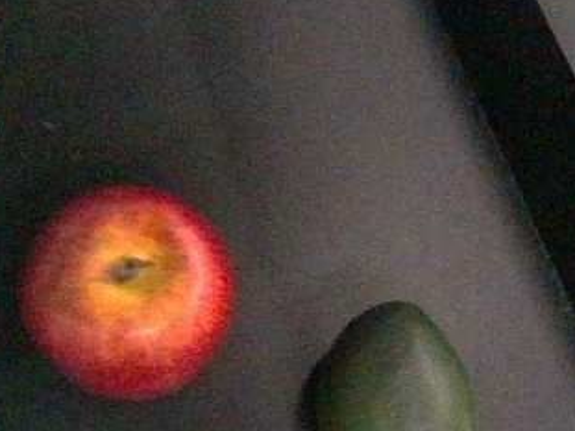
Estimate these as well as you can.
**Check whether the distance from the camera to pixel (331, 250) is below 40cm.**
yes

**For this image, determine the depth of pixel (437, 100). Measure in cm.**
Its depth is about 36.8cm.

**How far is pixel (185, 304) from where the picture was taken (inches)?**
About 9.9in from the camera.

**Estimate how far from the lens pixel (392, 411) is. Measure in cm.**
It's roughly 25.4cm from the lens.

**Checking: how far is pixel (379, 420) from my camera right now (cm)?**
25.4cm, roughly.

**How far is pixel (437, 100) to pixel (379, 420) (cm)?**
They're about 17.4cm apart.

